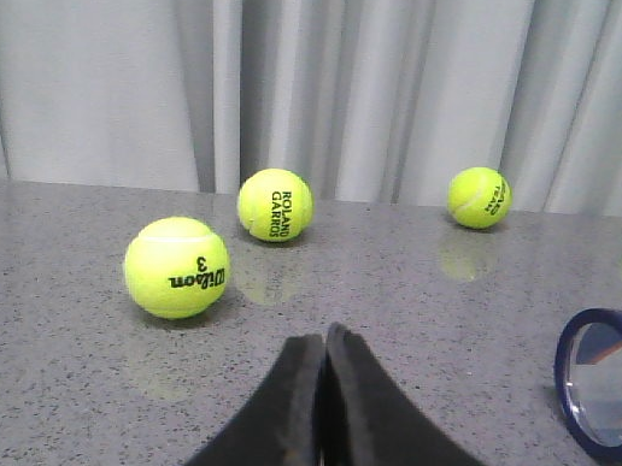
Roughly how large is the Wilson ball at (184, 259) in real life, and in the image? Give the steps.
True size ≈ 6.5 cm
Endpoints: (139, 305), (212, 232)
Apparent size = sqrt((212 - 139)^2 + (305 - 232)^2) = 103 px
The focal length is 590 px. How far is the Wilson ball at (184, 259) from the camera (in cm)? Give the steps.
Distance from the camera = focal length * true size / apparent size = 590 * 6.5 / 103 = 37.2 cm
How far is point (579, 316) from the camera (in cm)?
33.7
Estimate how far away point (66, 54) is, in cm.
57.9
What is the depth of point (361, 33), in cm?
62.2
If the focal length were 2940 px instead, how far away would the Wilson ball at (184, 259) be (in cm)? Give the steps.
Distance from the camera = focal length * true size / apparent size = 2940 * 6.5 / 103 = 185.5 cm
